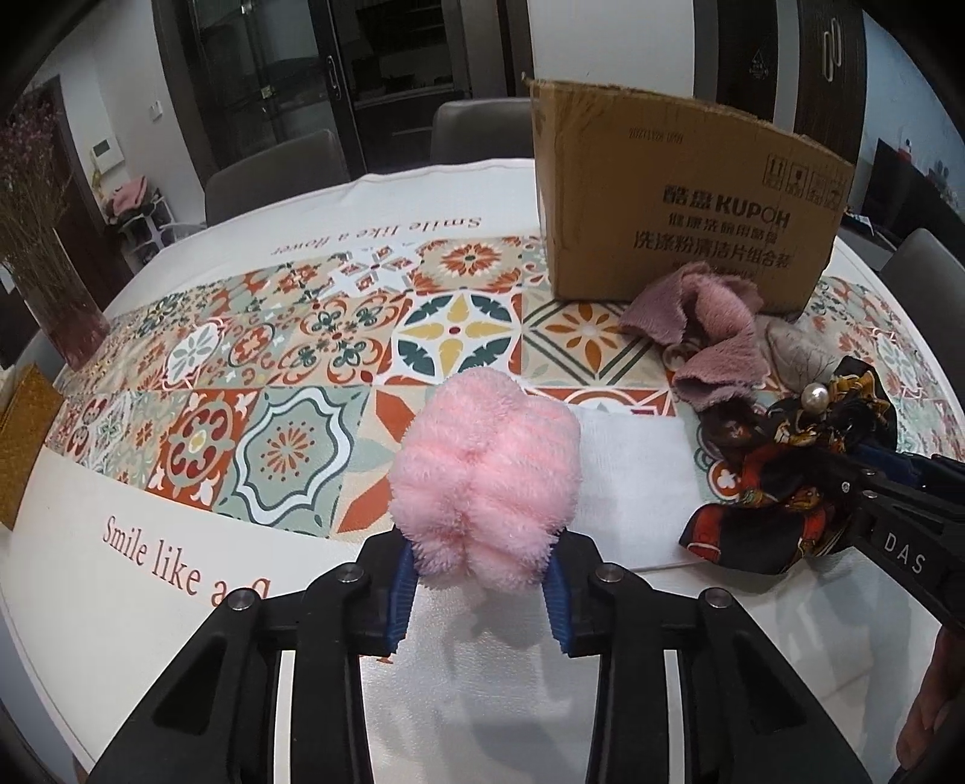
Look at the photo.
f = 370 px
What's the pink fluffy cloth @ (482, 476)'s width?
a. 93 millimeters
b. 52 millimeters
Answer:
b.
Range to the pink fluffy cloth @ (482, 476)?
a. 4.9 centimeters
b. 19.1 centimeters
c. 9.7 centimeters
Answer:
c.
